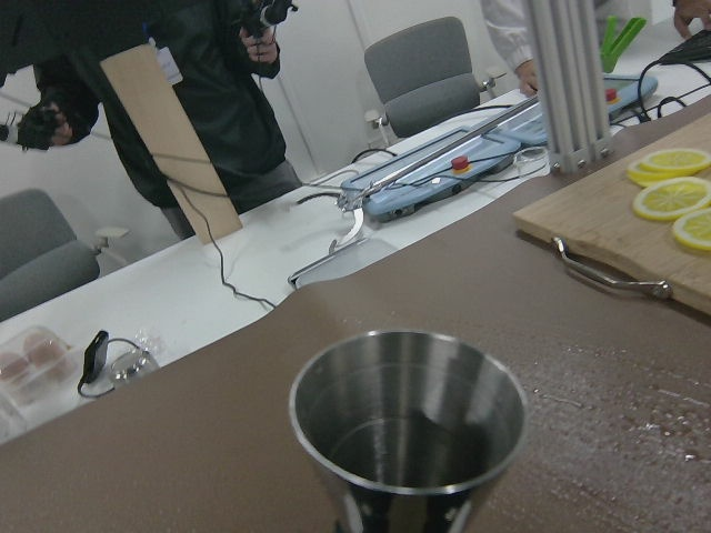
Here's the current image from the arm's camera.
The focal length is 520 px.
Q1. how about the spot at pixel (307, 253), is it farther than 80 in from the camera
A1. no

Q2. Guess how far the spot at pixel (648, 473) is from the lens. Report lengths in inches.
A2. 10.3

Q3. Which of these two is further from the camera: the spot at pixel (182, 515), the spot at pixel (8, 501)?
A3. spot at pixel (8, 501)

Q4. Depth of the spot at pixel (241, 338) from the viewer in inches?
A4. 20.0

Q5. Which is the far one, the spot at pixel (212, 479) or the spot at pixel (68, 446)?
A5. spot at pixel (68, 446)

